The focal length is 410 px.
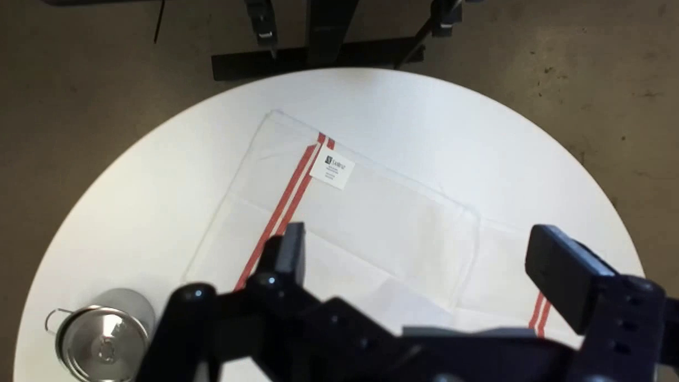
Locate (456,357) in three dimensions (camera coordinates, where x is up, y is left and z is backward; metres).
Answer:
(-0.035, -0.025, -0.086)

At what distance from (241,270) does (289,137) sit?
0.192 m

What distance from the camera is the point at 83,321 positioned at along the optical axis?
1.563 feet

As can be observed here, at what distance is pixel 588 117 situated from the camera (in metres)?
1.329

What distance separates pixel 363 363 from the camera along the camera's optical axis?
80 mm

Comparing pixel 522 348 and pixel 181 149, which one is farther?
pixel 181 149

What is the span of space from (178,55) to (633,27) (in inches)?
57.39

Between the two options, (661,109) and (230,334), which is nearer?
(230,334)

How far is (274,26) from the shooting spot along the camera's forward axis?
43.0 centimetres

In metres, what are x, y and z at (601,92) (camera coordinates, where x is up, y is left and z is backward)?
(0.318, -0.848, -1.325)

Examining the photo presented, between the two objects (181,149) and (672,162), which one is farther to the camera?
(672,162)

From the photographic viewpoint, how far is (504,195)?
22.58 inches

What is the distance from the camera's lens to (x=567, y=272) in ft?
0.446

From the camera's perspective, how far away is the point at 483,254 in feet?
1.897

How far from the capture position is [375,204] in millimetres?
562

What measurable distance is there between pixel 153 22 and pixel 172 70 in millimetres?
156

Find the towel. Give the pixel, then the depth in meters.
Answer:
[382, 208], 0.563 meters

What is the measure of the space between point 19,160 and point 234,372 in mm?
1214
